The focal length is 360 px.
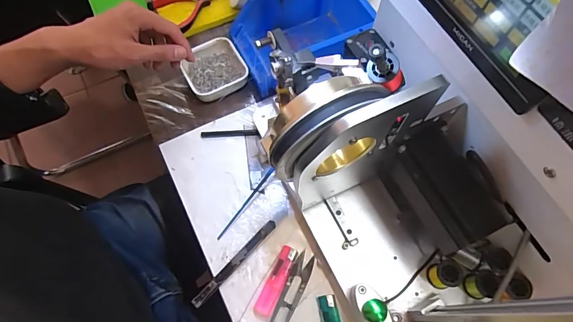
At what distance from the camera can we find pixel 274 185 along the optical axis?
1.529ft

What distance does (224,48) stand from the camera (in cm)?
53.7

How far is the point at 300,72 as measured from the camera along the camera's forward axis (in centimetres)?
39.4

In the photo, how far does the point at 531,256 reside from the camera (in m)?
0.35

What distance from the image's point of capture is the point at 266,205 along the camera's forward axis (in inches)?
18.10

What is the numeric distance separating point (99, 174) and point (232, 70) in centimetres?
89.0

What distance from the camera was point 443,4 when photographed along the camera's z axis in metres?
0.27

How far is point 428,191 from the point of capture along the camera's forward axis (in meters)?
0.35

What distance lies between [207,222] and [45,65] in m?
0.25

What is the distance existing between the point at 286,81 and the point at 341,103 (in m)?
0.14

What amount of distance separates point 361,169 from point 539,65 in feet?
0.76

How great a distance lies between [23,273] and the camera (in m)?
0.36

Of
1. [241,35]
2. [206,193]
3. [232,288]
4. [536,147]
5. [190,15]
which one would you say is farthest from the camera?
[190,15]

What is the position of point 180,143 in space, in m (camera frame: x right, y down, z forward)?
(-0.145, -0.024, 0.492)

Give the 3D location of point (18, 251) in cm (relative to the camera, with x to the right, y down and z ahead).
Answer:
(-27.3, 9.2, 36.8)

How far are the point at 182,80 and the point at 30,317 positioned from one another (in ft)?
1.12

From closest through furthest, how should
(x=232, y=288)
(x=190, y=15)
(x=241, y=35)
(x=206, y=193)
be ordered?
(x=232, y=288), (x=206, y=193), (x=241, y=35), (x=190, y=15)

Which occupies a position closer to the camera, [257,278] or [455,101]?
[455,101]

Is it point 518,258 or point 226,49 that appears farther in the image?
point 226,49

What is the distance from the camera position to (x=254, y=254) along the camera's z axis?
17.03 inches

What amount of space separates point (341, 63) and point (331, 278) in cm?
24.5

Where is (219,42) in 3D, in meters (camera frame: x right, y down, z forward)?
(-0.099, -0.176, 0.532)

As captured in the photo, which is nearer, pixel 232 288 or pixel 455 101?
pixel 455 101
